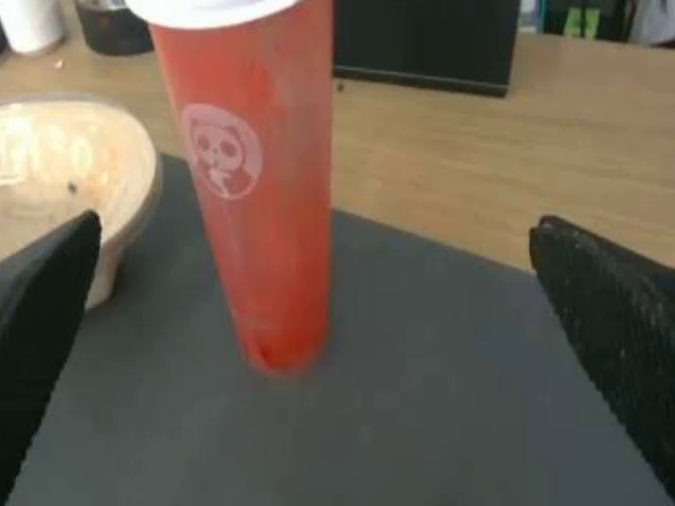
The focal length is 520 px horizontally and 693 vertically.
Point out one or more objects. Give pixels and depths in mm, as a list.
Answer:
- tall red drink cup [259,190]: 221 mm

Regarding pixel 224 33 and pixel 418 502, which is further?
pixel 418 502

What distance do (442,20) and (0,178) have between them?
1.198 ft

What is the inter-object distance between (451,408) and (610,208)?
174 mm

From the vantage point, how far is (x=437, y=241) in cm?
36.1

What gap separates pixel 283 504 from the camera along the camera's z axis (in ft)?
0.848

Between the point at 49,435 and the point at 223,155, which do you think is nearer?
the point at 223,155

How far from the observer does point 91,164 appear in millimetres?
355

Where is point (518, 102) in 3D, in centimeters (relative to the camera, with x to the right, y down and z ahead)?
(15.1, -9.7, 45.5)

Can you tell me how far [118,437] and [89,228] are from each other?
0.203 metres

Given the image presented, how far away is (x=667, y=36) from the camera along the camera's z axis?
1576 mm

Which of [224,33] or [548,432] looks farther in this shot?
[548,432]

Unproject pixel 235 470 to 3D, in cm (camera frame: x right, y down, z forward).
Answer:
(-5.4, 8.5, 26.9)

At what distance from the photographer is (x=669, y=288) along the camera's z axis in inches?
3.76

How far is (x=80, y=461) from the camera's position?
0.890ft

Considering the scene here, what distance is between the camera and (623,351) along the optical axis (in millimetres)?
101

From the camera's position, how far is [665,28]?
5.253 feet

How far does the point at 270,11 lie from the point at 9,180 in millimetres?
293
